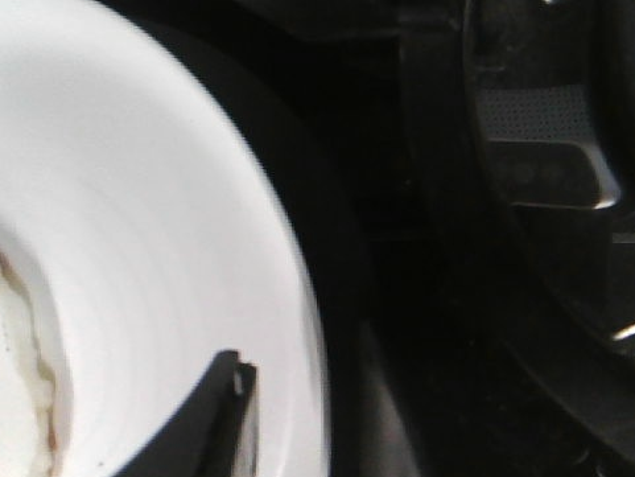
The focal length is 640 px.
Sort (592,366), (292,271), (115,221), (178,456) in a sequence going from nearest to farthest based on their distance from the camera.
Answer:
(178,456) < (592,366) < (292,271) < (115,221)

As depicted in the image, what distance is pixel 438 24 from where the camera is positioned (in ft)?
0.351

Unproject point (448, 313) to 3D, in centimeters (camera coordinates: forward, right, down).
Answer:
(12.8, 2.6, 1.5)

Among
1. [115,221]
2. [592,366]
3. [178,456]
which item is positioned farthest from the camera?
[115,221]

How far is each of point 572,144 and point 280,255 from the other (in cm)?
5.9

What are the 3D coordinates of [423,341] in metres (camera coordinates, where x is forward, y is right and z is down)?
(0.130, 0.021, 0.020)

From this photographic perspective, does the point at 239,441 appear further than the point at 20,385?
No

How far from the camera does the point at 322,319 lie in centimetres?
13.7

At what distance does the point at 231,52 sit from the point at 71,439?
3.97 inches

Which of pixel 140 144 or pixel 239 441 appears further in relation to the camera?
pixel 140 144

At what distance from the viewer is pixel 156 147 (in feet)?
0.469

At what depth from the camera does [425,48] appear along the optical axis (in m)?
0.108

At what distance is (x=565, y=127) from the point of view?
102 mm

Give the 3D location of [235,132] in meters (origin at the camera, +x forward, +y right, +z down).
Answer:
(0.134, -0.017, -0.022)

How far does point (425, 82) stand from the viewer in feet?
0.359

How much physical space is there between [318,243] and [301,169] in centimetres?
1.6

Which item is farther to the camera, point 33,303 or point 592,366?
point 33,303

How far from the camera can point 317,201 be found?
0.448 feet

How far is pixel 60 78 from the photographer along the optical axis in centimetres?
14.6

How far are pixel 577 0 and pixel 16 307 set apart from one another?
0.144 metres

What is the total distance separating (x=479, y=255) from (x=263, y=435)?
0.062 metres

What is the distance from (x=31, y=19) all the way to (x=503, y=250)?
0.364ft

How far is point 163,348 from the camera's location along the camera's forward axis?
0.150 m
